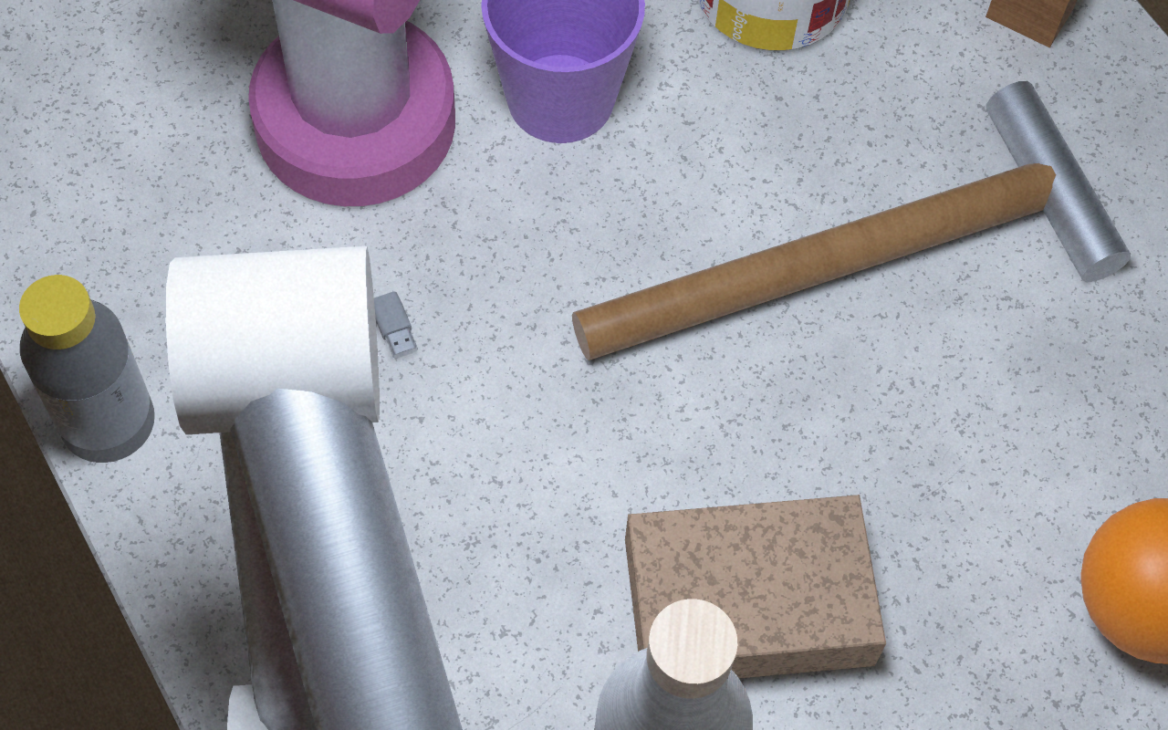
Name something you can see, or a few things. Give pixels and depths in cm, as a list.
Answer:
- plug (394, 324): 95.5 cm
- box (765, 579): 87.3 cm

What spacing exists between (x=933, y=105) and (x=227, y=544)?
0.44 metres

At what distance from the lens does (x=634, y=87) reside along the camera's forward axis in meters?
1.03

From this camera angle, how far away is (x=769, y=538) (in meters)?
0.88

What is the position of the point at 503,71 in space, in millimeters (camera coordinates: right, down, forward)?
(-41, -148, 970)

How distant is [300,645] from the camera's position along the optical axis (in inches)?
26.06

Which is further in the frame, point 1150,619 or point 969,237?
point 969,237

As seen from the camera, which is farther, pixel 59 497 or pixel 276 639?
pixel 59 497

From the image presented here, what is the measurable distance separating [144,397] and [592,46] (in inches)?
11.90

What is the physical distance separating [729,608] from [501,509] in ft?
0.41

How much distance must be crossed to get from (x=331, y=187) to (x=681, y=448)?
0.726ft

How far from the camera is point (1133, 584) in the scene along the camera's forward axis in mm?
848

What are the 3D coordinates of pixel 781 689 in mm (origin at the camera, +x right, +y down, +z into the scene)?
(91, 149, 885)

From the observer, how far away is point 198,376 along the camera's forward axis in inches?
25.82

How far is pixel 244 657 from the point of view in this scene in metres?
0.89

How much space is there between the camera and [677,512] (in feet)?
2.91

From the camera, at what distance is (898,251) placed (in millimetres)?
972

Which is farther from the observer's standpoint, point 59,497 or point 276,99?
point 59,497
